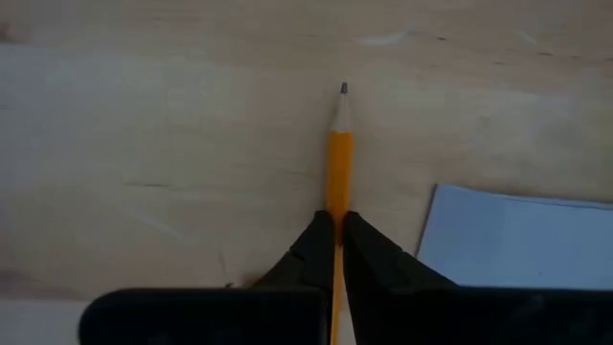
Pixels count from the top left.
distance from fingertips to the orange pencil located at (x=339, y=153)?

The gap is 2.7 cm.

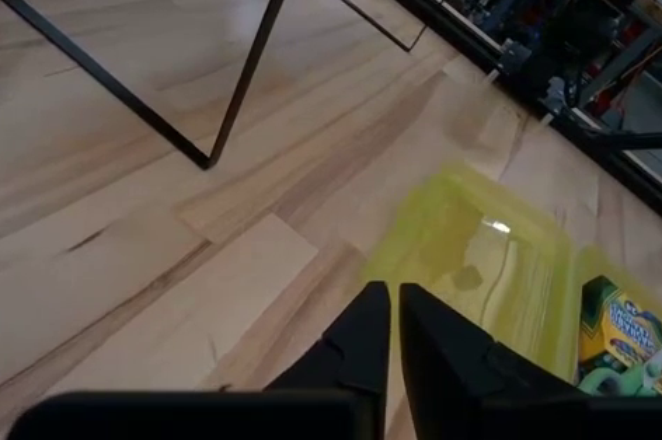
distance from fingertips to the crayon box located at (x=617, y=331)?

The gap is 32.1 cm.

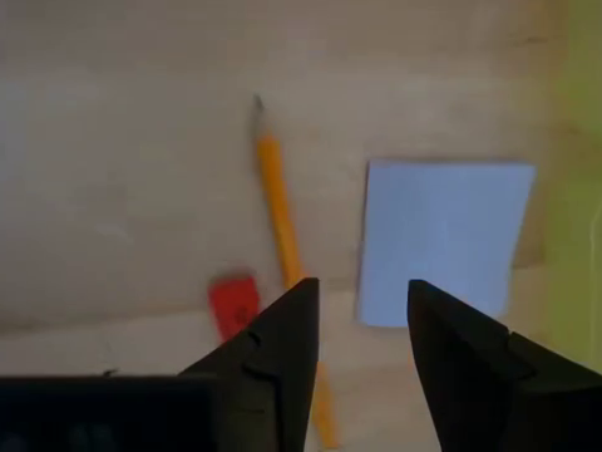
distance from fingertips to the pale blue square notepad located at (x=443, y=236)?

The gap is 8.9 cm.

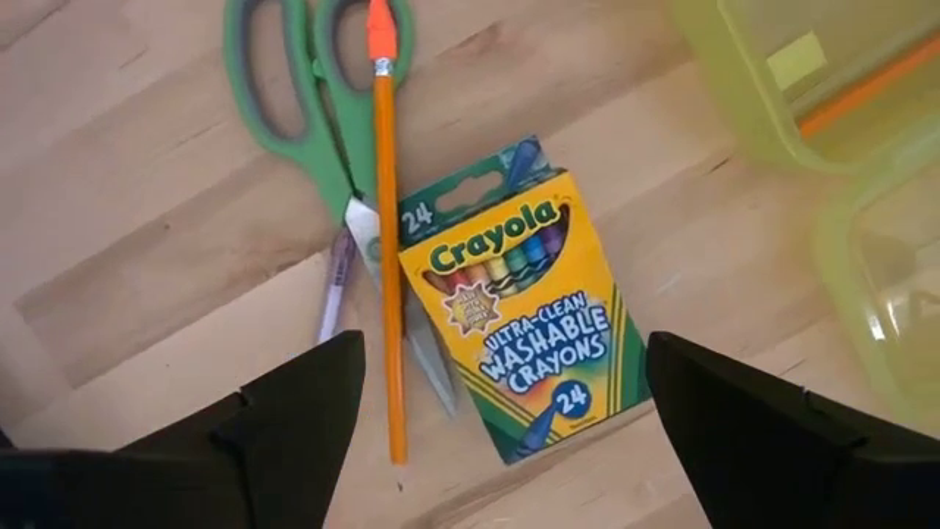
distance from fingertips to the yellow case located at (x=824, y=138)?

The gap is 19.1 cm.

